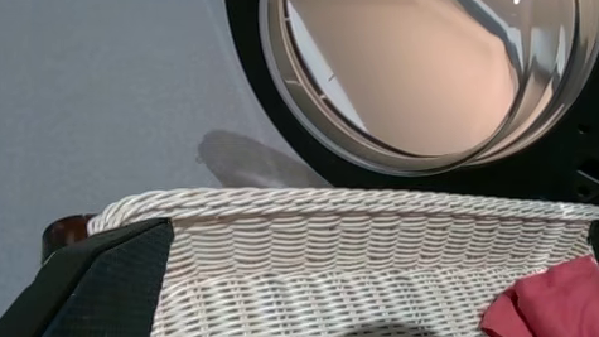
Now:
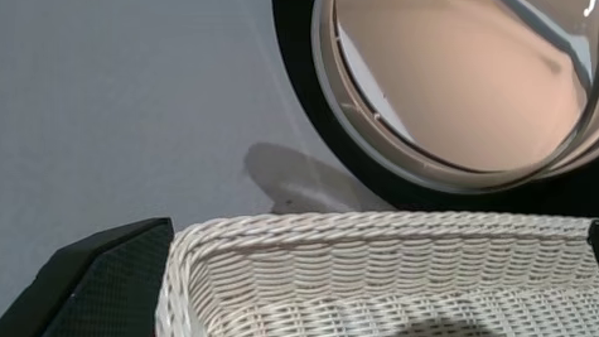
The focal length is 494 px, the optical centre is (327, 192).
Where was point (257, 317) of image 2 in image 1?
[197, 290]
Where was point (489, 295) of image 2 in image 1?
[428, 273]
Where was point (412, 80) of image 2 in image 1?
[359, 66]
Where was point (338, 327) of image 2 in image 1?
[278, 303]
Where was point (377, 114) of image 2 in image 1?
[323, 95]
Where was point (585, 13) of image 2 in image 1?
[515, 1]
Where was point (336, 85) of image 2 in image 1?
[284, 69]
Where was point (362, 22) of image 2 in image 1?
[310, 7]
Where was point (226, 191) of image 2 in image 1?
[179, 178]
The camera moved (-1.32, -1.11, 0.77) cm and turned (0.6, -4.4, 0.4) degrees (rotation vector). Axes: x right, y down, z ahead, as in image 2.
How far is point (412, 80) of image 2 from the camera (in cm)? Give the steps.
Match in image 1: (359, 66)
Lens distortion: small
With the camera's turn undone = (359, 66) rotated by (-0.6, 4.4, -0.4) degrees = (396, 70)
Shift in x = 396 - 412 = -16 px
Pixels from centre = 396 - 327 = 69 px
Depth = (focal length × move right - pixels from centre × move ahead) / shift = (494 × (-1.32) - 69 × 0.77) / (-16) = (-652.08 - 53.13) / (-16) = -705.21 / (-16) = 44.1 cm
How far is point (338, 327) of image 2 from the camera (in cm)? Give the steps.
Match in image 1: (278, 303)
Lens distortion: small
With the camera's turn undone = (278, 303) rotated by (-0.6, 4.4, -0.4) degrees = (317, 308)
Shift in x = 317 - 338 = -21 px
Pixels from centre = 317 - 327 = -10 px
Depth = (focal length × move right - pixels from centre × move ahead) / shift = (494 × (-1.32) - (-10) × 0.77) / (-21) = (-652.08 - (-7.7)) / (-21) = -644.38 / (-21) = 30.7 cm
